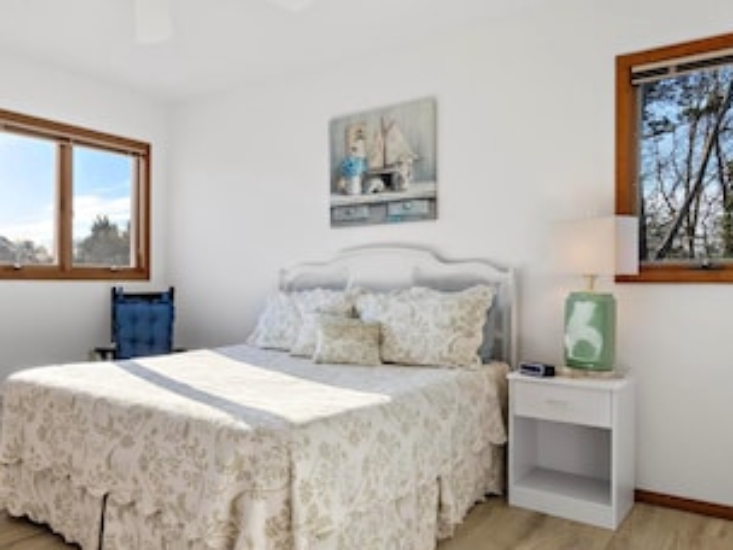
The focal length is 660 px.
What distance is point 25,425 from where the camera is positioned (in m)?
2.66

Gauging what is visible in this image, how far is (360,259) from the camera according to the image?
4.32 metres

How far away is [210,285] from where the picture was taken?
500 centimetres

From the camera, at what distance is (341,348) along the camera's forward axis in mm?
3556

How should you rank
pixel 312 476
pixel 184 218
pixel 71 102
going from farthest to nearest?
pixel 184 218
pixel 71 102
pixel 312 476

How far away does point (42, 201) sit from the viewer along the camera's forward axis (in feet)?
13.9

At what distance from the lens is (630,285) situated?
3.67 m

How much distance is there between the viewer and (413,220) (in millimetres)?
4226

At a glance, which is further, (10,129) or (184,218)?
(184,218)

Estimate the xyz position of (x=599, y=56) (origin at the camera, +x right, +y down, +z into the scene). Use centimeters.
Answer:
(112, -112, 374)

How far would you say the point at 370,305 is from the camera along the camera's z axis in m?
3.85

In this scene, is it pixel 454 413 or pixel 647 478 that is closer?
pixel 454 413

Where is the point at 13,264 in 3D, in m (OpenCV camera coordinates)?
(-2.36, -0.07, 4.03)

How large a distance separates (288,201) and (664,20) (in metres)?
2.33

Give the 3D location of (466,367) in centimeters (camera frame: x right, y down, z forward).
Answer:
(45, 45, 348)

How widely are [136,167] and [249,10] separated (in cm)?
198

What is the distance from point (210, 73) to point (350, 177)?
1267 mm

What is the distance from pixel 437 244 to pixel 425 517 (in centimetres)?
178

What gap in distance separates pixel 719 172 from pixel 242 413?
2.62m

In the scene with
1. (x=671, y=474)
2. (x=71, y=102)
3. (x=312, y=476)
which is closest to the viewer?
(x=312, y=476)

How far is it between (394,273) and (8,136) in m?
2.68

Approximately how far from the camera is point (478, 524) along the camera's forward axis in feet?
10.5
